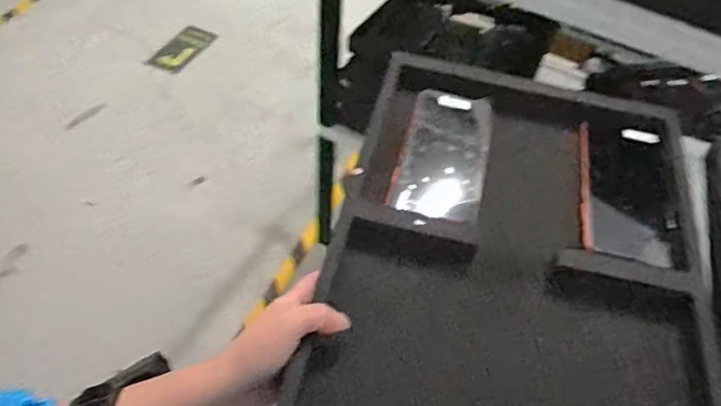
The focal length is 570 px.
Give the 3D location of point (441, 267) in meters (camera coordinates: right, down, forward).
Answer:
(0.067, 0.054, 0.474)

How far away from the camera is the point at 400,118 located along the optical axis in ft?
1.861

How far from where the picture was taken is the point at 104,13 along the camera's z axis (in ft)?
7.540

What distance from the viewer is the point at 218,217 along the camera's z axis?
1.769 meters

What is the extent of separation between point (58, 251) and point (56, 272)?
2.55 inches

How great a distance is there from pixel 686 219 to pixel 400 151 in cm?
26.6

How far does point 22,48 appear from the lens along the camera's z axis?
6.907ft

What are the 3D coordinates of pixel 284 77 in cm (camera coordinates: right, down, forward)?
(-28.8, -47.6, 217.2)

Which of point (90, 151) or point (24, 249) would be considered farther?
point (90, 151)

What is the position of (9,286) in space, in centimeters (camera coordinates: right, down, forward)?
(-96.0, 22.7, 156.8)

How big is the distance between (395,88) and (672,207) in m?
0.285

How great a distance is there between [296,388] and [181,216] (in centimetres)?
147.4

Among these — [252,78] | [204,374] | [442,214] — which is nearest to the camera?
[204,374]

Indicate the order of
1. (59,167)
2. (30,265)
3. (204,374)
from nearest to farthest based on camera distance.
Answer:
(204,374) → (30,265) → (59,167)

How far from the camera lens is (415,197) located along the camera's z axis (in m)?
0.503

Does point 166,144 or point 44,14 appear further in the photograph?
point 44,14

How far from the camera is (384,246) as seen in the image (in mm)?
478

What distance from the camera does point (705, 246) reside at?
499 mm

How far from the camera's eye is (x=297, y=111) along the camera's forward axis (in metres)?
2.060

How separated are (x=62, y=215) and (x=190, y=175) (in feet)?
1.290

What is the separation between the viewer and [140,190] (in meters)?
1.821

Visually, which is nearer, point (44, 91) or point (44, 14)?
point (44, 91)

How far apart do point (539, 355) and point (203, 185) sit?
5.125ft
